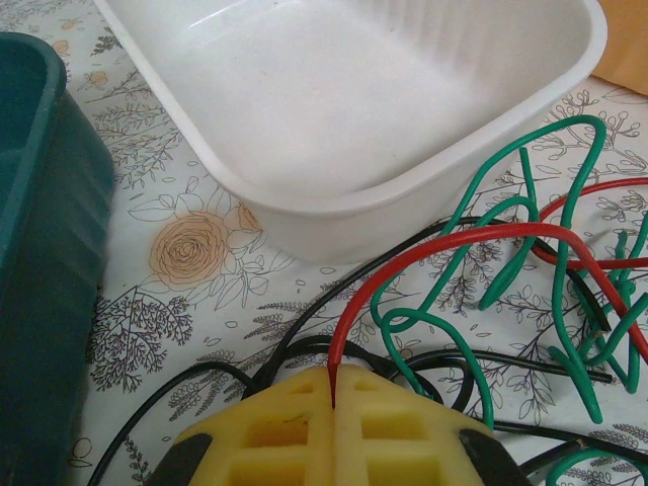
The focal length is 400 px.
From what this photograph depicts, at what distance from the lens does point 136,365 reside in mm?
165

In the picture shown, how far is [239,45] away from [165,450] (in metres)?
0.240

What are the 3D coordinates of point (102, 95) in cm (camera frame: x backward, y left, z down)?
(-25.5, 14.7, -9.7)

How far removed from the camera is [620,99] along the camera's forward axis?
208mm

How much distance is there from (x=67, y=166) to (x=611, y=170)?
0.244 m

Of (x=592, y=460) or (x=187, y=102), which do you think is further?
(x=187, y=102)

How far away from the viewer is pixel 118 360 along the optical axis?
0.166m

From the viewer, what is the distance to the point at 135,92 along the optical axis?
25.3 centimetres

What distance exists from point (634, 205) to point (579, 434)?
10.7 cm

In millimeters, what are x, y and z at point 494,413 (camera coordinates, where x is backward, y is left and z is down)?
(-141, -60, 61)

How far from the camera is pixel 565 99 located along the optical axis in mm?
212

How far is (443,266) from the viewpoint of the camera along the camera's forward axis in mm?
172

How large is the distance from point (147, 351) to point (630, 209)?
0.222 m

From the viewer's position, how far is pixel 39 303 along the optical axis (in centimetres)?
13.3

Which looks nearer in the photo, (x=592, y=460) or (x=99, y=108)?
(x=592, y=460)

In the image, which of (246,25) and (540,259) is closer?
(540,259)

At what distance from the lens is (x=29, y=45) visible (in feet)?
0.568

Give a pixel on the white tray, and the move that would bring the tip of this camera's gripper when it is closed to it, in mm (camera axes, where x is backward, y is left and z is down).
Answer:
(334,219), offset (-25, 0, -42)
